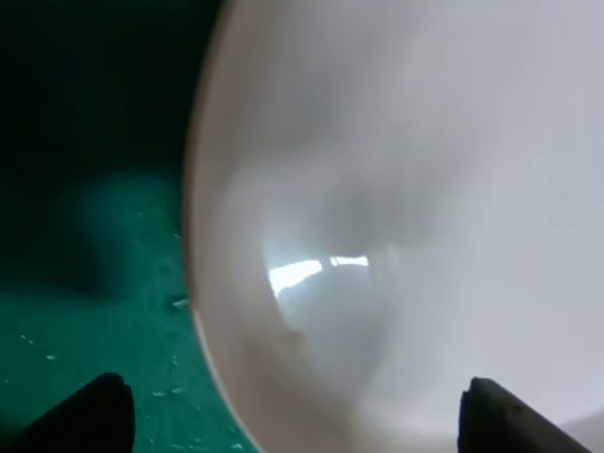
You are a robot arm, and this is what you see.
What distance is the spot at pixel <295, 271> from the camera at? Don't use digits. twelve centimetres
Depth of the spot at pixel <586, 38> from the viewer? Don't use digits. eleven centimetres
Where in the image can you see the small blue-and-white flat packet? small blue-and-white flat packet not found
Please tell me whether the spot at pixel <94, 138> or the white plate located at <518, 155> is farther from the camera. the white plate located at <518, 155>
